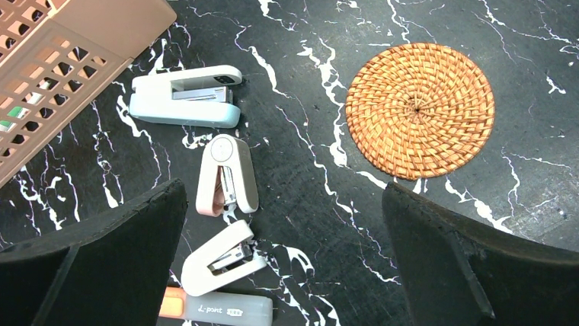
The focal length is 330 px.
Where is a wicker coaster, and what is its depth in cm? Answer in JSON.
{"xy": [420, 110], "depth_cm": 24.9}
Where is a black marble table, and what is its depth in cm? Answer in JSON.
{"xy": [519, 29], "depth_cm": 24.3}
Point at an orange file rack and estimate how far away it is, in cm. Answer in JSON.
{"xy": [62, 29], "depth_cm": 26.9}
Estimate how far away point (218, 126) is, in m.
0.29
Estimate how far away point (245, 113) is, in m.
0.29
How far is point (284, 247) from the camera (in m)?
0.27
